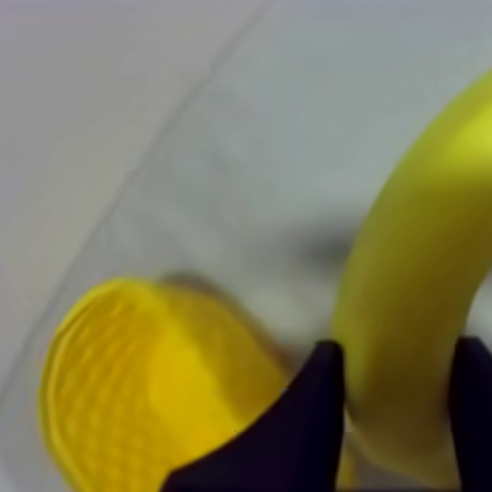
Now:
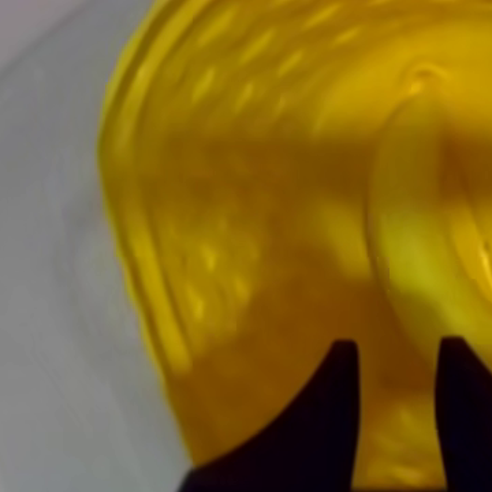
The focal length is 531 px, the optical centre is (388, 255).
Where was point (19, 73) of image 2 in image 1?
[8, 388]
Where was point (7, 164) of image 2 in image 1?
[25, 442]
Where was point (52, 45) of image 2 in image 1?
[18, 370]
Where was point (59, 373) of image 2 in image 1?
out of view
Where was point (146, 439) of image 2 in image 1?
out of view
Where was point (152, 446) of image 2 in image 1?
out of view
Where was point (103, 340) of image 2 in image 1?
out of view
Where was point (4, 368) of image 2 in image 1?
out of view
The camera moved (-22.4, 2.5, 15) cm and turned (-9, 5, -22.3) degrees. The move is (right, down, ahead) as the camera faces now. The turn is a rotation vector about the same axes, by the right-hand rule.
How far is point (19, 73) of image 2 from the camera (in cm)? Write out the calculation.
Same point in image 1: (8, 388)
Lens distortion: too large to triangulate
Depth ≈ 28.5 cm
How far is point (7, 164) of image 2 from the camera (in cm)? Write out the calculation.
Same point in image 1: (25, 442)
Lens distortion: too large to triangulate
Depth ≈ 29.2 cm
